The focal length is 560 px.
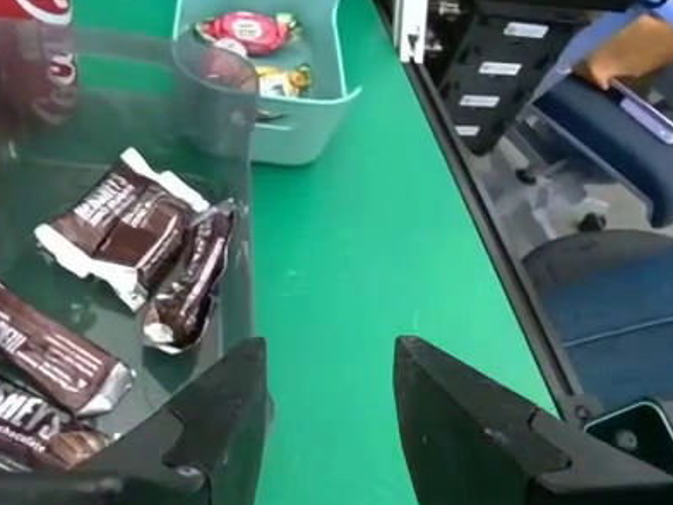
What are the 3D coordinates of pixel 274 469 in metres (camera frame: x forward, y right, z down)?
(0.233, -0.027, 0.093)

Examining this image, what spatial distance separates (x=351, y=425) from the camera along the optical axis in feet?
0.839

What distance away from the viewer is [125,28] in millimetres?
376

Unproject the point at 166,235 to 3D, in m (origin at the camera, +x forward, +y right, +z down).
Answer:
(0.265, -0.084, -0.008)

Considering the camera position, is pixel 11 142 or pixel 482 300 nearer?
pixel 11 142

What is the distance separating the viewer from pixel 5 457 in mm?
191

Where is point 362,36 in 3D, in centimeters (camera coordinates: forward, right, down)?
(44.9, 1.8, -17.0)

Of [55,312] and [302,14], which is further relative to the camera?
[302,14]

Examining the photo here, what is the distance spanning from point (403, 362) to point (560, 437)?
0.032m

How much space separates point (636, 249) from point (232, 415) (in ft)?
2.068

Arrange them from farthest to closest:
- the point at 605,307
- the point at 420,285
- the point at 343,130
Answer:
1. the point at 605,307
2. the point at 343,130
3. the point at 420,285

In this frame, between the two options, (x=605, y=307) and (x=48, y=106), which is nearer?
(x=48, y=106)

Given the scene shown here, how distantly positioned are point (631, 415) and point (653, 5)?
1.724 feet

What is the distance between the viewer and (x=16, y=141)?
0.276 metres

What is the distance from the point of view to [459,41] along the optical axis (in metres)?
0.566

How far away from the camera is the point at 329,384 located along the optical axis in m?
0.264

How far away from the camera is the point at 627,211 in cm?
146.0

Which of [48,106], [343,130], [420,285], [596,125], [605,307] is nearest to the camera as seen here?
[48,106]

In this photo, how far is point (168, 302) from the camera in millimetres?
240

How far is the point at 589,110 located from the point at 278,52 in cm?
77.6

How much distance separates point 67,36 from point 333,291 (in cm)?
17.9

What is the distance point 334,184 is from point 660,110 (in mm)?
931

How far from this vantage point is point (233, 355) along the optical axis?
3.63 inches
